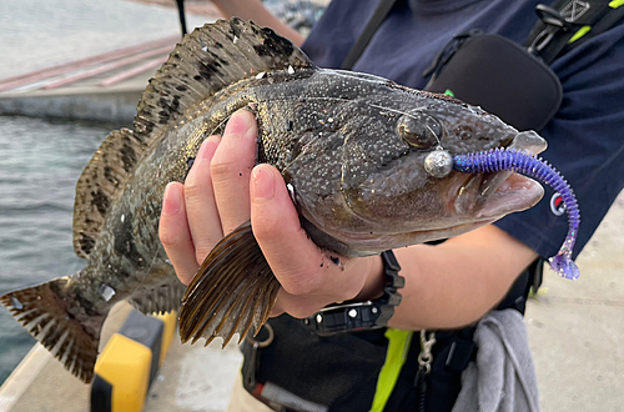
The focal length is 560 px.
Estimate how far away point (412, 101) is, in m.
0.238
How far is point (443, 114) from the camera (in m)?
0.229
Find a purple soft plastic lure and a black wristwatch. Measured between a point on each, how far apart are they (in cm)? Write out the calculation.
Purple soft plastic lure: pixel (539, 175), depth ≈ 20.1 cm
Black wristwatch: pixel (362, 309), depth ≈ 29.3 cm
Gap across the image ≈ 8.6 cm
Depth gap = 29.3 - 20.1 = 9.2 cm
Straight-line distance = √(gap across the image² + depth gap²) = √(8.6² + 9.2²) = 12.6 cm
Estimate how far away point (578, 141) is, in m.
0.321
